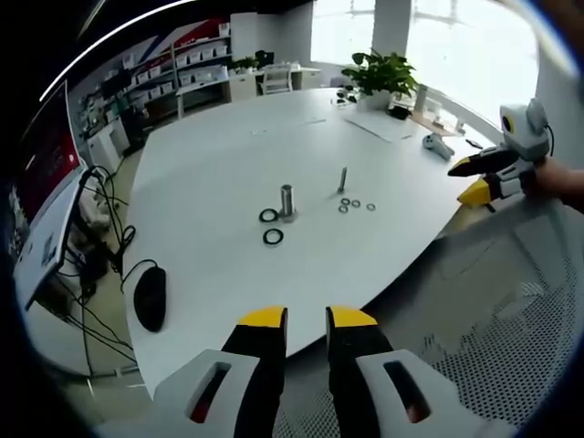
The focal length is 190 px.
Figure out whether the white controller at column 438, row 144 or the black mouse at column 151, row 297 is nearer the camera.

The black mouse.

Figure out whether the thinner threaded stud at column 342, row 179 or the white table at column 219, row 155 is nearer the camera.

The thinner threaded stud.

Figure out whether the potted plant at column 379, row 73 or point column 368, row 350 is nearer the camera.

Point column 368, row 350.

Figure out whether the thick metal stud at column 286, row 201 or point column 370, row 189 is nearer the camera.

The thick metal stud at column 286, row 201.

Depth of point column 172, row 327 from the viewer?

Approximately 21.1 cm.

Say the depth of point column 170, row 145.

Approximately 59.7 cm.

